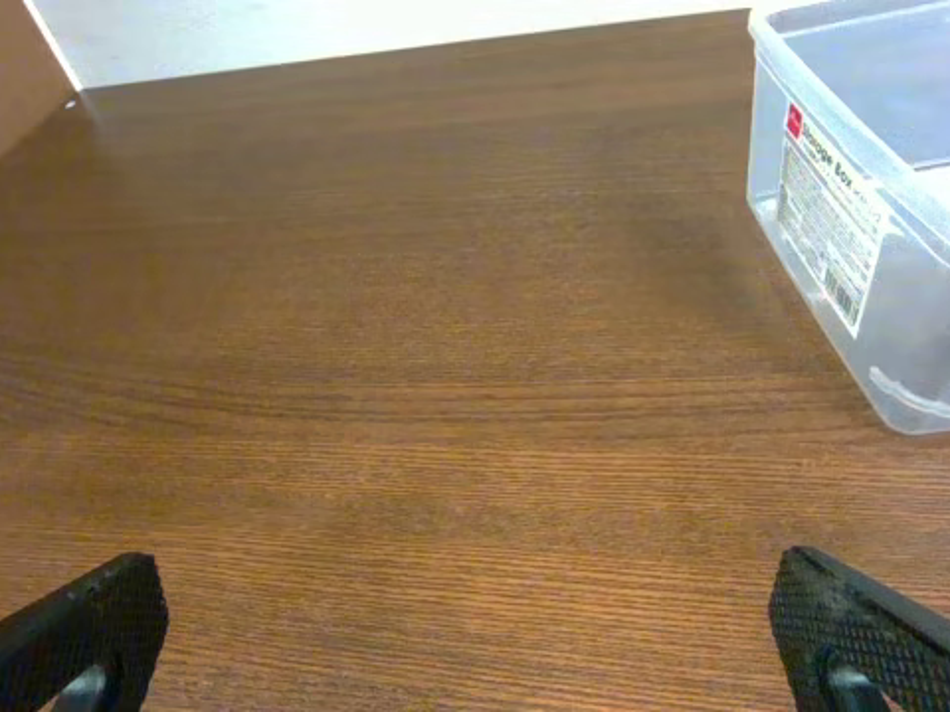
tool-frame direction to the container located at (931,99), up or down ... up
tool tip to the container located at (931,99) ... 350 mm
